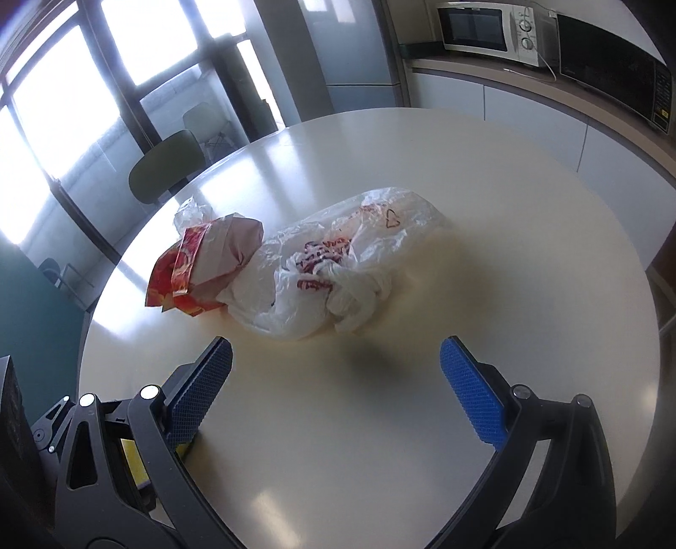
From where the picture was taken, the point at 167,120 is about 1387 millimeters away.
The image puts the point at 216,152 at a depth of 2079 millimeters.
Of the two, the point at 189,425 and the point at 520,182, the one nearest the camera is the point at 189,425.
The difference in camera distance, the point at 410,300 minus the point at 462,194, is -52 millimeters.
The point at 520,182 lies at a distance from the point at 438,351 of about 212 millimeters.
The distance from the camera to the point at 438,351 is 148 millimeters.
